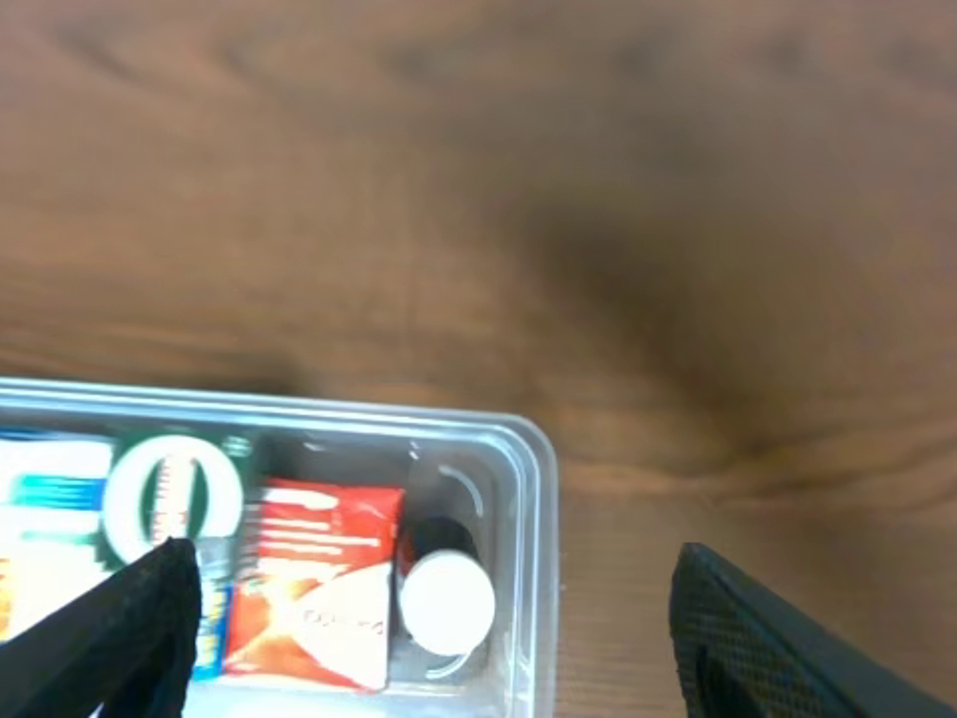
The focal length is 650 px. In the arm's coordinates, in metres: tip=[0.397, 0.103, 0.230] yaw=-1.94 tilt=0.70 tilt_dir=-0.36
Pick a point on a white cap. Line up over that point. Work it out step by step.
White cap: at (447, 589)
Going straight down, the gripper lands at: (437, 561)
Error right in the picture ≈ 0.004 m
Error up in the picture ≈ -0.009 m
Picture right, in the arm's axes = (cos(yaw), sin(yaw)) = (cos(-1.94), sin(-1.94)) = (-0.361, -0.933)
Picture up, in the arm's axes = (-sin(yaw), cos(yaw)) = (0.933, -0.361)
Move = error right × picture right + error up × picture up = 0.004 × (-0.361, -0.933) + (-0.009) × (0.933, -0.361) = (-0.010, 0.000) m
Target = tip + move = (0.397, 0.103) + (-0.010, 0.000) = (0.387, 0.103) m
Distance to move = √((-0.010)² + 0.000²) = 0.010 m
Lined up before moving (within 0.02 m)? 0.010 < 0.02, so yes
